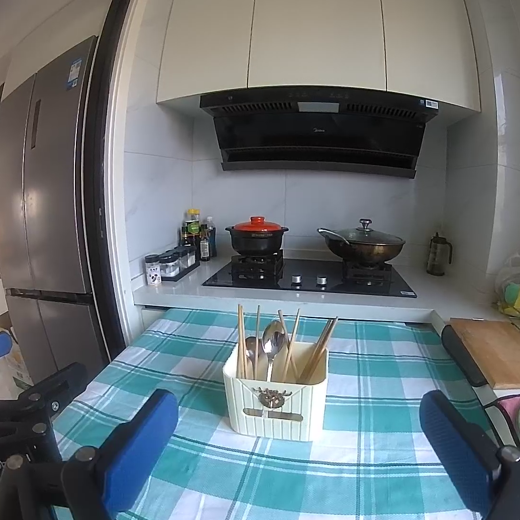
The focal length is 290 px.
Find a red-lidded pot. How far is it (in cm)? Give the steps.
Position in the image: (256, 237)
Edges: (232, 246), (284, 227)
Span in pixels = √((284 - 232)² + (246 - 227)²) = 55 px
Actual span ≈ 21.5 cm
Depth = focal length × actual span / span in pixels = 290 × 21.5 / 55 = 113.4 cm
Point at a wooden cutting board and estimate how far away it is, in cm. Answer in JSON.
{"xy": [508, 360], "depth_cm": 52.1}
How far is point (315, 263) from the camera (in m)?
1.30
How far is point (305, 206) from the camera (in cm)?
133.3
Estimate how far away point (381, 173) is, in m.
1.17
